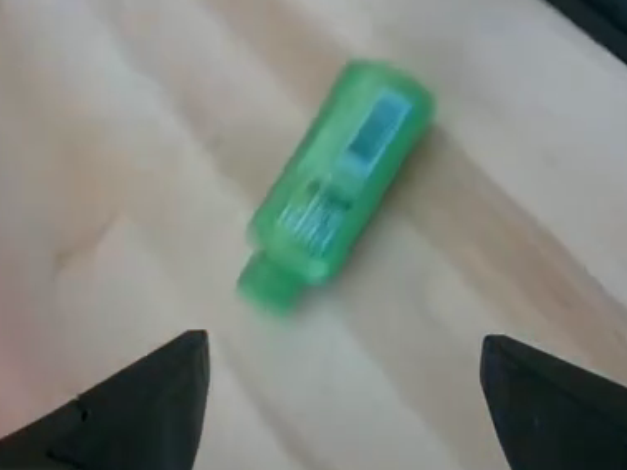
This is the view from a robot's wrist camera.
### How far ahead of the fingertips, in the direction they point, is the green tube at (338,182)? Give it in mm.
97

